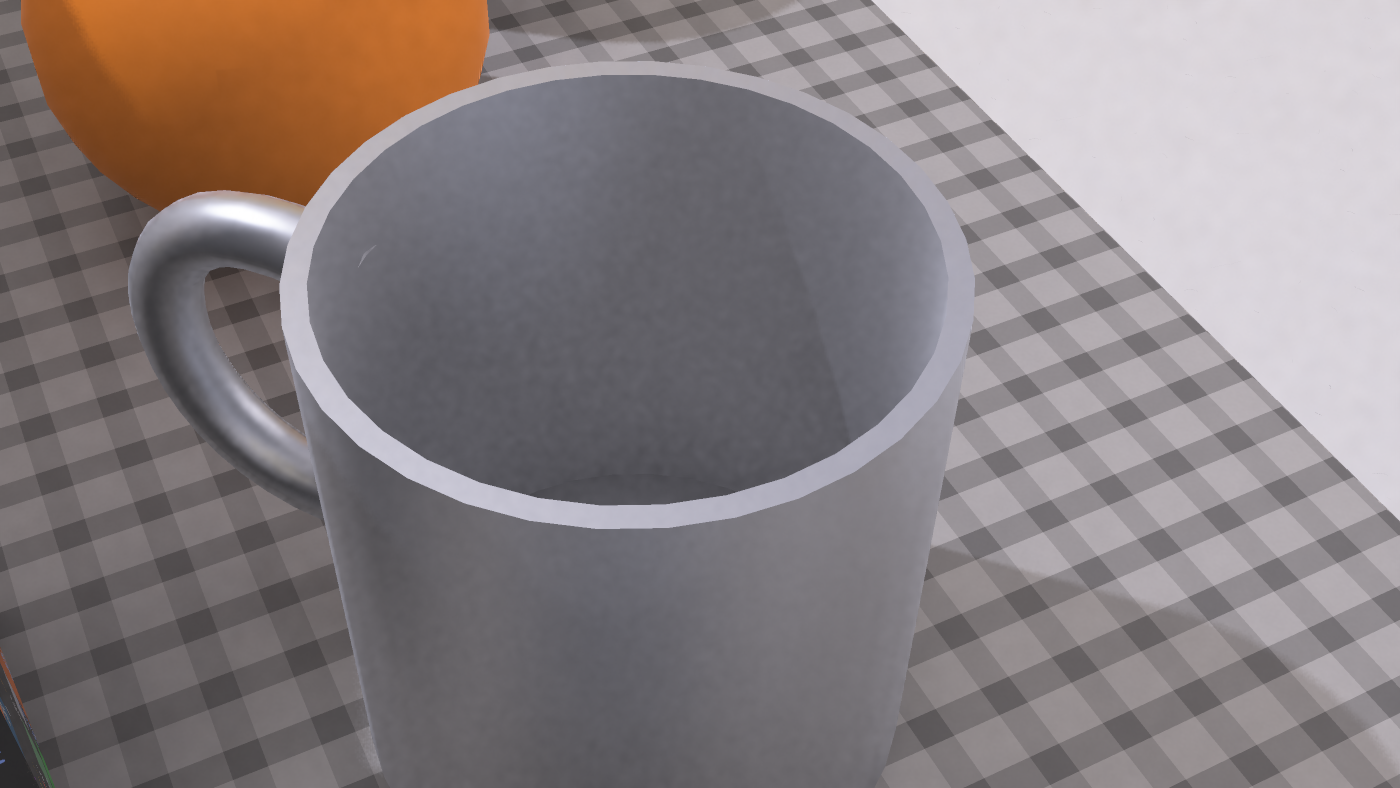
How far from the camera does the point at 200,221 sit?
21.2 centimetres

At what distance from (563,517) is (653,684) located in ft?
0.093

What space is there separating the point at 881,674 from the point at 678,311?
64 millimetres

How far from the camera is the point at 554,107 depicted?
218 millimetres

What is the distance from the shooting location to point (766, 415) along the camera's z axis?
0.834ft

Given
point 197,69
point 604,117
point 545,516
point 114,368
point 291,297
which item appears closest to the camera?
point 545,516

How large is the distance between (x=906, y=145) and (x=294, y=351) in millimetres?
186

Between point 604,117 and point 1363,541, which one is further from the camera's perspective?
point 1363,541

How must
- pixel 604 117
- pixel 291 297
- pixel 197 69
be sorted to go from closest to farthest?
pixel 291 297, pixel 604 117, pixel 197 69

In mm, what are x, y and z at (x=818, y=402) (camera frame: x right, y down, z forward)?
(17, 1, 244)

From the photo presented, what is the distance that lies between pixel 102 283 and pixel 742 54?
140 mm

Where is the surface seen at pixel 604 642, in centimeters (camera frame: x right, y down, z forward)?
(-1.0, 2.6, 17.8)

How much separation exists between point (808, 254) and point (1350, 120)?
4.380 ft

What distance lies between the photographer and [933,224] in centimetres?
19.7

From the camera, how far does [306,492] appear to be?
0.801 ft

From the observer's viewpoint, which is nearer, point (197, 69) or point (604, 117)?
point (604, 117)

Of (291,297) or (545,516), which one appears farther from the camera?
(291,297)

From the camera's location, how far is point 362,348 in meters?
0.215

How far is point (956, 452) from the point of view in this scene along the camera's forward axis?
0.282 meters

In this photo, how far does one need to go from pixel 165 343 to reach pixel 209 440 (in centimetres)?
1.8

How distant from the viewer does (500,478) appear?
0.262 metres

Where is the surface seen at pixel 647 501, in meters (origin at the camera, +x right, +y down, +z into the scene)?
(-0.008, 0.017, 0.268)

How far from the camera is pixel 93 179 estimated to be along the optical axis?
1.073 ft
